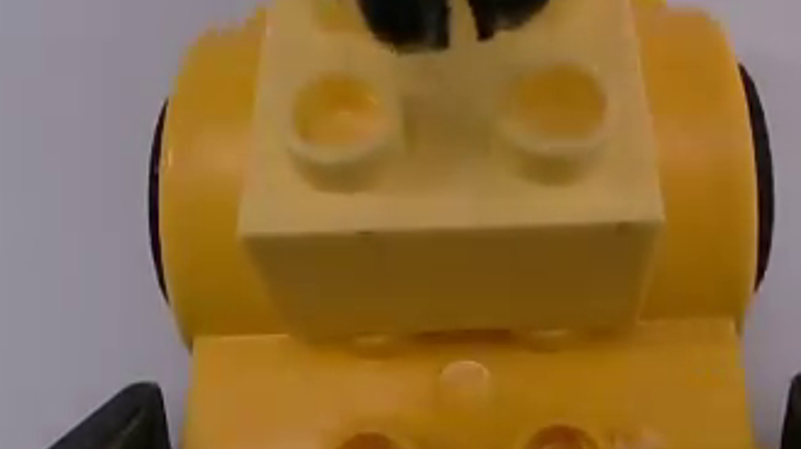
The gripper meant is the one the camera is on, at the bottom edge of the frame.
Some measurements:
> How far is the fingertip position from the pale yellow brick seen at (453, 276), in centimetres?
~2.6cm
